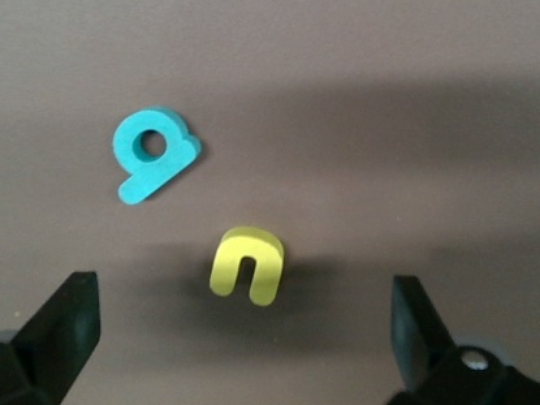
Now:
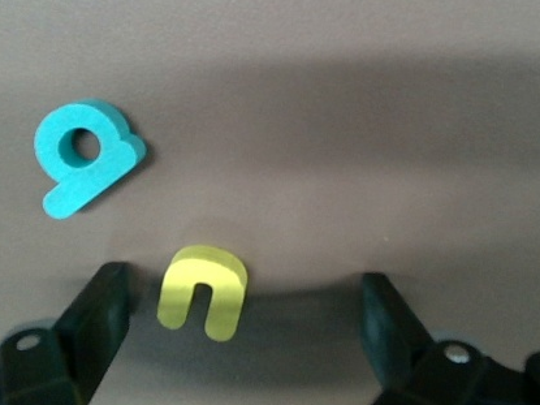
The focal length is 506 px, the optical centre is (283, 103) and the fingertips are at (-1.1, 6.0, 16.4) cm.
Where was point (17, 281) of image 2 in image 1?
[93, 259]
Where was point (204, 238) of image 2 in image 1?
[250, 220]
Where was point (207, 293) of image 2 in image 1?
[251, 265]
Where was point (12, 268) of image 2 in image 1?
[89, 248]
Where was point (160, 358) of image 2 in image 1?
[209, 322]
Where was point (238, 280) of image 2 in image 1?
[277, 254]
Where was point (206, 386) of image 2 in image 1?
[247, 346]
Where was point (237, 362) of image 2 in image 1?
[276, 324]
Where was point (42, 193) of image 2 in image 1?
[117, 183]
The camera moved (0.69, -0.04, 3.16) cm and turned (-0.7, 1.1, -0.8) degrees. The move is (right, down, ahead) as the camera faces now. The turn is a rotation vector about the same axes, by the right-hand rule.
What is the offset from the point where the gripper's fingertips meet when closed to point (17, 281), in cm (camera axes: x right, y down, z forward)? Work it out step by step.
Same point in image 1: (93, 259)
Lens distortion: small
Corrected for the turn = (93, 259) rotated by (0.7, -1.1, 0.8) degrees = (80, 251)
Disparity in x = 80 - 17 = 63 px
Pixels from centre = 80 - 283 = -203 px
Depth = (focal length * move right - pixels from centre * move ahead) / disparity = (506 * 0.69 - (-203) * 3.16) / 63 = (349.14 - (-641.48)) / 63 = 990.62 / 63 = 15.7 cm
Right of the camera = (x - centre x) * depth / focal length = (17 - 283) * 15.7 / 506 = -8.3 cm
Down from the camera = (y - centre y) * depth / focal length = (281 - 103) * 15.7 / 506 = 5.5 cm
Offset = (right, down, depth) - fingertips = (-8.3, 5.5, 15.7) - (-1.1, 6.0, 16.4) = (-7.2, -0.5, -0.7) cm
Between the fingers? no
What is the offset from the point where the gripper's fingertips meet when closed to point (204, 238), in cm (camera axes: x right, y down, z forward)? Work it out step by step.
Same point in image 1: (250, 220)
Lens distortion: small
Corrected for the turn = (250, 220) rotated by (0.7, -1.1, 0.8) degrees = (239, 213)
Disparity in x = 239 - 204 = 35 px
Pixels from centre = 239 - 283 = -44 px
Depth = (focal length * move right - pixels from centre * move ahead) / disparity = (506 * 0.69 - (-44) * 3.16) / 35 = (349.14 - (-139.04)) / 35 = 488.18 / 35 = 13.9 cm
Right of the camera = (x - centre x) * depth / focal length = (204 - 283) * 13.9 / 506 = -2.2 cm
Down from the camera = (y - centre y) * depth / focal length = (238 - 103) * 13.9 / 506 = 3.7 cm
Offset = (right, down, depth) - fingertips = (-2.2, 3.7, 13.9) - (-1.1, 6.0, 16.4) = (-1.1, -2.3, -2.5) cm
Between the fingers? no
